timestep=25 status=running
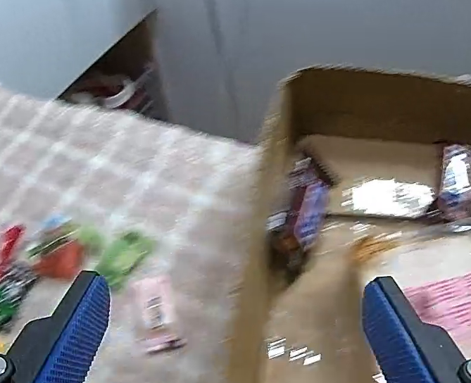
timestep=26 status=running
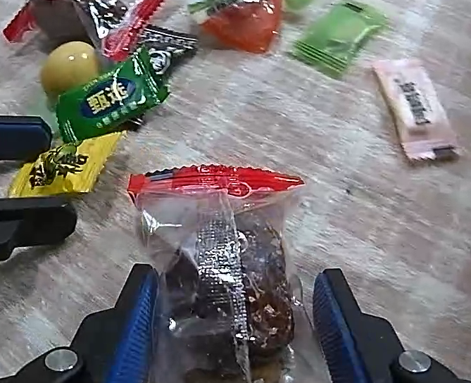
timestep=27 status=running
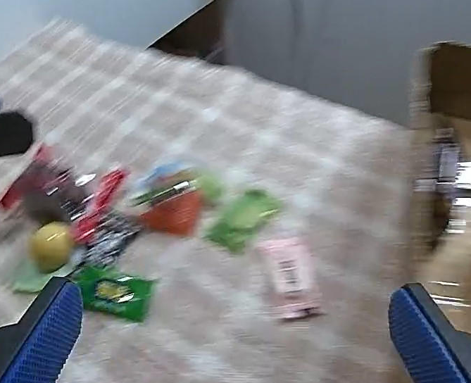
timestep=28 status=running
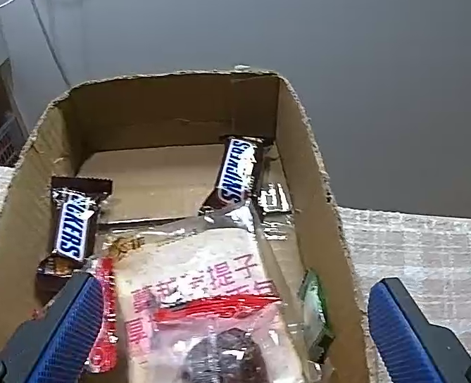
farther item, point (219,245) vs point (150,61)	point (150,61)
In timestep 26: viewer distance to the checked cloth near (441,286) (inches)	4.6
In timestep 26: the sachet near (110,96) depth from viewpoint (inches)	6.0
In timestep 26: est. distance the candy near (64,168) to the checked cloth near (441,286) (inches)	5.0
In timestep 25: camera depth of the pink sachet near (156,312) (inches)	9.6
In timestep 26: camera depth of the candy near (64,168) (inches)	5.5
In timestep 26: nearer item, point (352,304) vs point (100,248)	point (352,304)
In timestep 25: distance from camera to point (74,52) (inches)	23.6
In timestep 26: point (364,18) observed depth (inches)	6.7
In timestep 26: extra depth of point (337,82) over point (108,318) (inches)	2.6
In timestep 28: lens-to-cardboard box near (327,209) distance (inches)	8.3
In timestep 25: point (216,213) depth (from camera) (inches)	11.5
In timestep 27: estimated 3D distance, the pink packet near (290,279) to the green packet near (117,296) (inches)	3.5
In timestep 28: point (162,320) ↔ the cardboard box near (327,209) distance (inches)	3.7
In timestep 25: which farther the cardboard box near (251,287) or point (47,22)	point (47,22)
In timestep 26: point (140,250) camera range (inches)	5.3
